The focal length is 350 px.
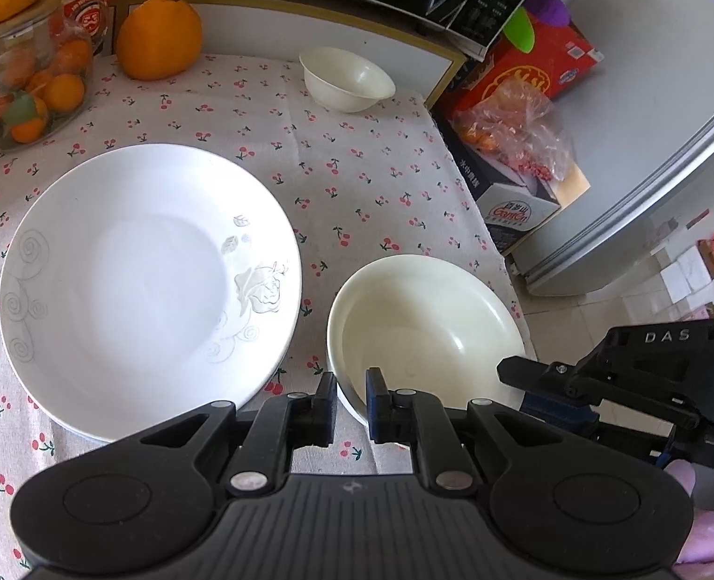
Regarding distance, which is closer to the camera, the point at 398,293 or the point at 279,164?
the point at 398,293

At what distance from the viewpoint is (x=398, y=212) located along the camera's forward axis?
31.1 centimetres

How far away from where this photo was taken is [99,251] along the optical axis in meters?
0.170

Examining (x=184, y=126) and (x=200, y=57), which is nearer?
(x=184, y=126)

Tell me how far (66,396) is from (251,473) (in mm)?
128

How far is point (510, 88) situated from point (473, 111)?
9.4cm

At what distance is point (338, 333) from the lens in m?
0.164

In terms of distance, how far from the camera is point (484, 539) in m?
0.042

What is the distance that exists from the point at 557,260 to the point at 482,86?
0.430 meters

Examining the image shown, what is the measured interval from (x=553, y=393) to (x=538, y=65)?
66.9 centimetres

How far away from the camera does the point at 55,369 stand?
0.394 ft

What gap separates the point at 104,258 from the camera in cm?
17.0

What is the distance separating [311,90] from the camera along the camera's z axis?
331 millimetres

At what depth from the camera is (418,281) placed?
0.203 metres

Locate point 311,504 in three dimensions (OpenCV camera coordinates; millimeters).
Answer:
(-8, 37, 52)

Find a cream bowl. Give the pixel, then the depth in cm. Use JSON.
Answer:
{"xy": [429, 336], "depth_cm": 20.6}

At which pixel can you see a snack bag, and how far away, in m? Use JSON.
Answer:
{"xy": [513, 130], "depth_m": 0.577}

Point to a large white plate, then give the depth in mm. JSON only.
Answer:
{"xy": [143, 285], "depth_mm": 174}

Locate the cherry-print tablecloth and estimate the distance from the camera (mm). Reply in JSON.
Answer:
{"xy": [363, 186], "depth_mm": 308}

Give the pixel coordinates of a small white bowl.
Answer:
[347,86]

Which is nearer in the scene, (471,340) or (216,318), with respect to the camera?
(216,318)

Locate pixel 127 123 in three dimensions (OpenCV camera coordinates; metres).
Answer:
(-0.202, -0.149, 0.233)
